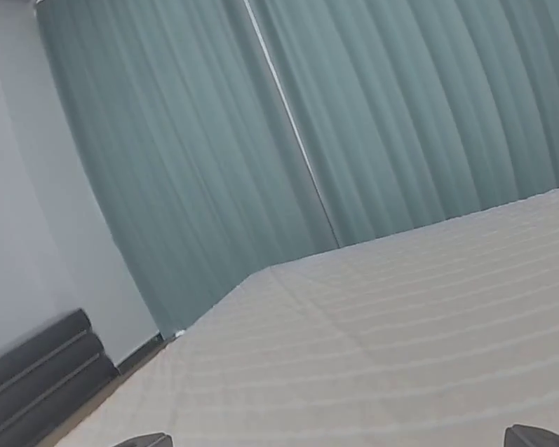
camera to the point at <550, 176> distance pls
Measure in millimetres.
Depth: 1488 millimetres.
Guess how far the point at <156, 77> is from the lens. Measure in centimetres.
218.3 centimetres from the camera.
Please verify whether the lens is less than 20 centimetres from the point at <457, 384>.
nope
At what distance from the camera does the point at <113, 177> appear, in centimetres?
Close to 250.7 centimetres.
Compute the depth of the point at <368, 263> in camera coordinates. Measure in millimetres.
Depth: 1256 millimetres.
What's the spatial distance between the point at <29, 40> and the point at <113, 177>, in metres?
Approximately 1.316 metres.
